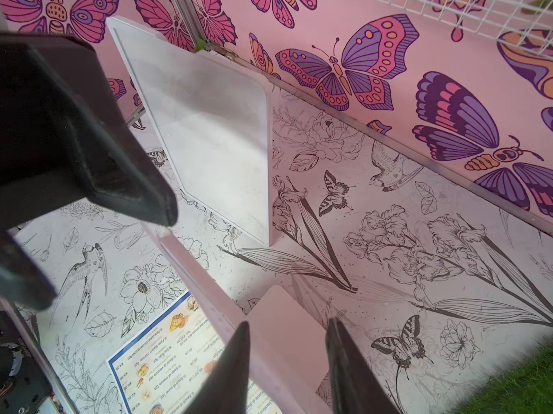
**Question:** What's the depth of pixel (433, 29) in this frame in millimeters? Reply in plain English.
**Answer:** From the viewpoint of this photo, pixel (433, 29) is 319 mm away.

**Question:** I want to know how far pixel (173, 69) is from the camera. Use millimeters. Reply in plain English.
**Answer:** Pixel (173, 69) lies at roughly 266 mm from the camera.

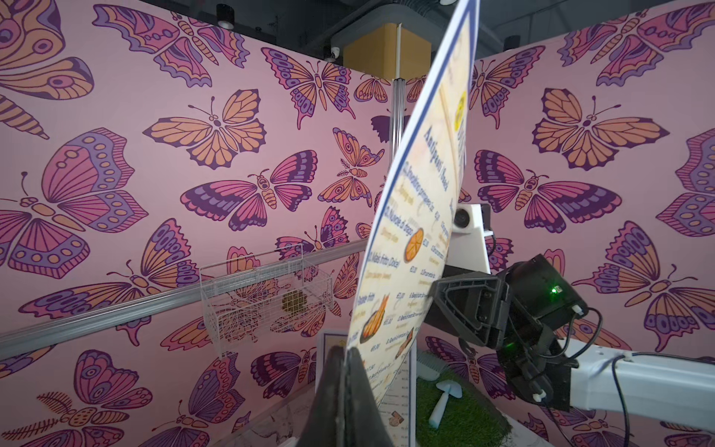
**Question:** What's the depth of pixel (206, 84) in this frame in millimeters? Reply in plain English.
**Answer:** From the viewpoint of this photo, pixel (206, 84) is 562 mm away.

**Question:** I want to know how far pixel (546, 245) is from the camera. Use millimeters. Reply in plain English.
**Answer:** Pixel (546, 245) lies at roughly 636 mm from the camera.

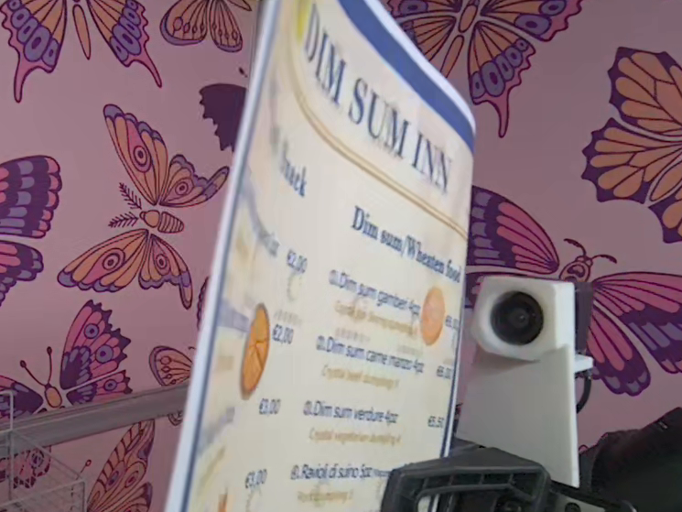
**Question:** What's the depth of pixel (665, 237) in this frame in millimeters? Reply in plain English.
**Answer:** From the viewpoint of this photo, pixel (665, 237) is 726 mm away.

**Question:** I want to know how far pixel (499, 473) is from the camera. Use millimeters. Reply in plain English.
**Answer:** Pixel (499, 473) lies at roughly 250 mm from the camera.

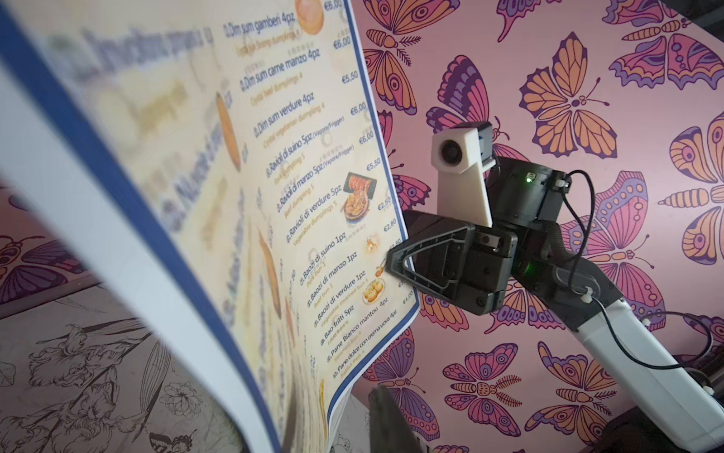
**Question:** What's the depth of pixel (539, 217) in this frame in millimeters? Reply in plain English.
**Answer:** From the viewpoint of this photo, pixel (539, 217) is 327 mm away.

**Question:** I want to know how far pixel (607, 204) is from the camera. Use millimeters. Reply in plain English.
**Answer:** Pixel (607, 204) lies at roughly 636 mm from the camera.

